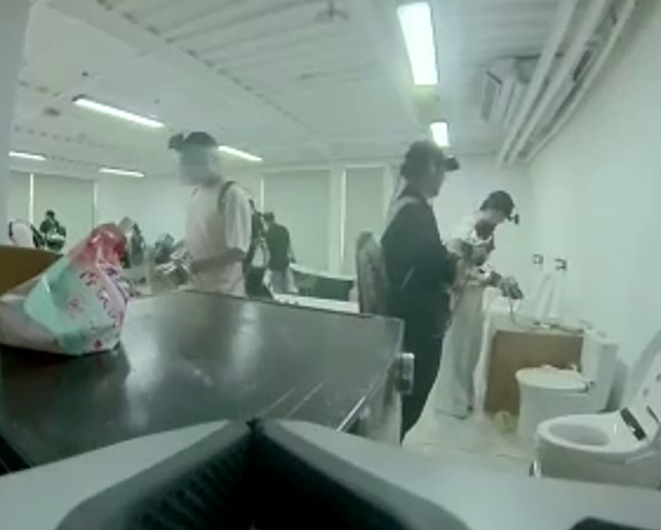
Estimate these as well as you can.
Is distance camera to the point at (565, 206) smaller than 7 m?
yes
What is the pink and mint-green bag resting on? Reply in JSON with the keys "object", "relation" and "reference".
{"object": "pink and mint-green bag", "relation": "on", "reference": "dark table"}
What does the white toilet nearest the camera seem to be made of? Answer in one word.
Ceramic
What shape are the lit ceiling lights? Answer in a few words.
Long, thin rectangles
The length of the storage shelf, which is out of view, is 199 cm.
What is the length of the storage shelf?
The storage shelf is 199 cm long.
